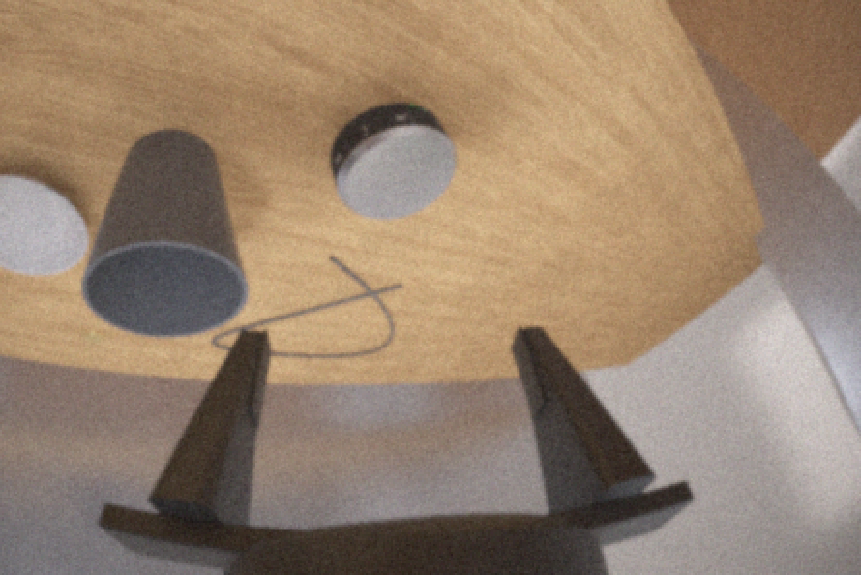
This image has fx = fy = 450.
Determine how far the end effector tips are from the can. Use millimeters. Answer in JSON.
=> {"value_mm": 175}
The distance from the gripper fingertips to the cup is what (millimeters)? Answer in JSON.
=> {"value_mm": 136}
Which way must you shift to be aligned with the bowl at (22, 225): left or right? Answer in JSON.
=> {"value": "left"}
How far would my fingertips travel in a straight line to get to the surface at (362, 78) (millimeters)? Answer in JSON.
=> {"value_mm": 192}
